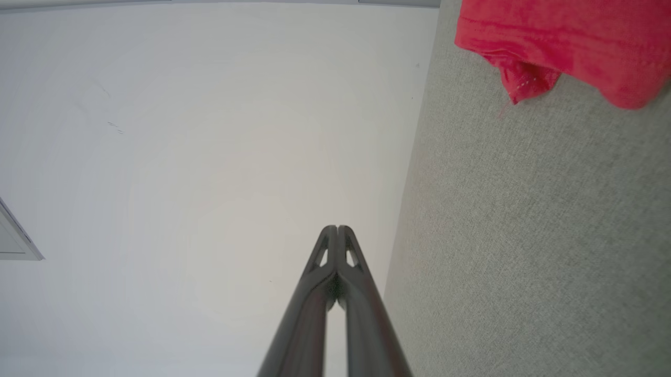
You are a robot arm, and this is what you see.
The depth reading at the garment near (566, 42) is 0.121 m.
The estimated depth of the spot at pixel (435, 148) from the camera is 0.319 m.
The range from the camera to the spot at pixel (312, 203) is 0.605 m.
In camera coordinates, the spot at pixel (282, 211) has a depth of 0.611 m.
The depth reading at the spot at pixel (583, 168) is 0.132 m.
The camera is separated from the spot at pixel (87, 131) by 0.509 m.
